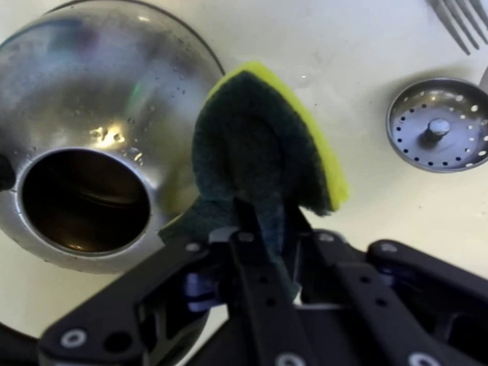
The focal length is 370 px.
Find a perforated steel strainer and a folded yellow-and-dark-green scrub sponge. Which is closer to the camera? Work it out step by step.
Perforated steel strainer: at (436, 126), depth: about 29.2 cm
Folded yellow-and-dark-green scrub sponge: at (243, 148), depth: about 14.5 cm
Compare the depths: 14.5 < 29.2
Closer to the camera: folded yellow-and-dark-green scrub sponge
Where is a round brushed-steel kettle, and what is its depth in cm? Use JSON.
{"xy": [90, 116], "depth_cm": 19.5}
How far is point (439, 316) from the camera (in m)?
0.106
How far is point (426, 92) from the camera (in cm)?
29.7
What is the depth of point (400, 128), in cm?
30.5
